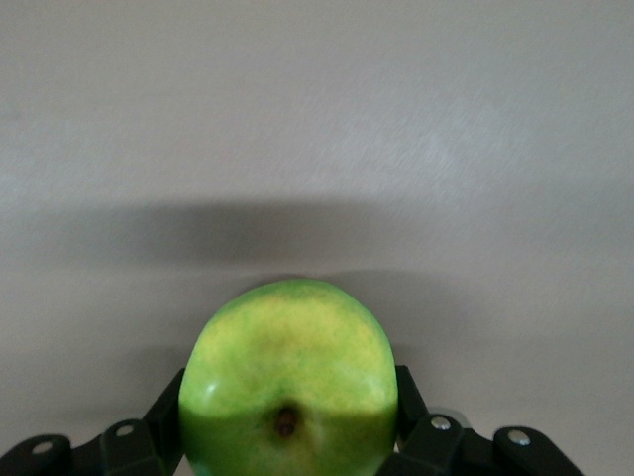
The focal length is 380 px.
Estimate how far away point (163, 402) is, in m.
0.125
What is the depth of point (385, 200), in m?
0.173
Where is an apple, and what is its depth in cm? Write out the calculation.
Location: (289, 392)
Edges: (183, 377), (395, 377)
Apparent size = 395 − 183 = 212 px
Physical size ≈ 6.7 cm
Distance from the camera = focal length × physical size / apparent size = 380 × 6.7 / 212 = 12.0 cm
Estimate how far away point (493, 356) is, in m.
0.180
